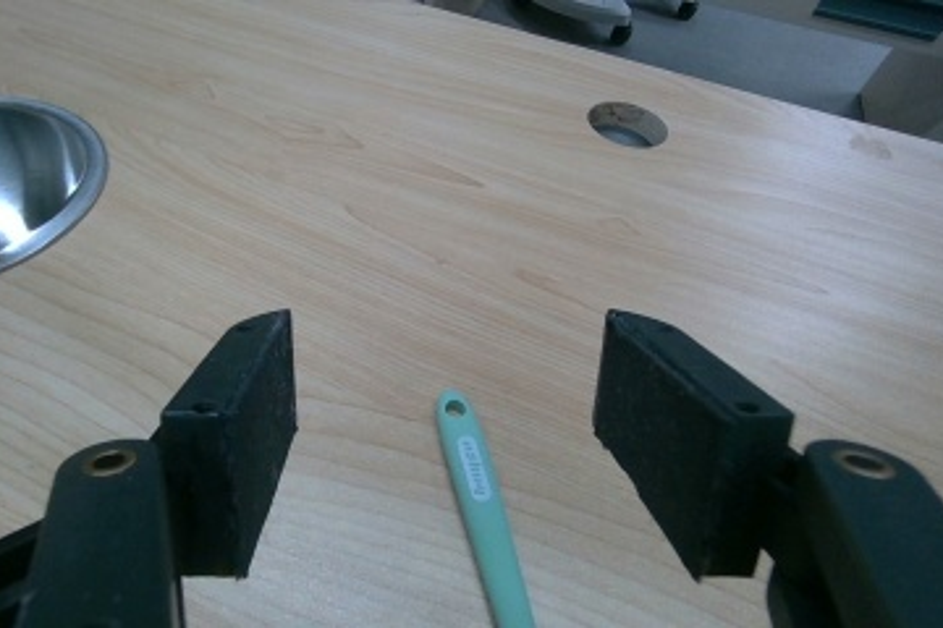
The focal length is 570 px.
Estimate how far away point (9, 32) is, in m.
0.37
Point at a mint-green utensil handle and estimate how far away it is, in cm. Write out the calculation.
Pixel: (483, 511)
Edge pixels: (461, 517), (503, 505)
Apparent size = sqrt((503 - 461)^2 + (517 - 505)^2) = 44 px
True size ≈ 1.5 cm
Distance from the camera = focal length * true size / apparent size = 570 * 1.5 / 44 = 19.4 cm
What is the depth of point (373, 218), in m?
0.28
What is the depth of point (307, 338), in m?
0.24
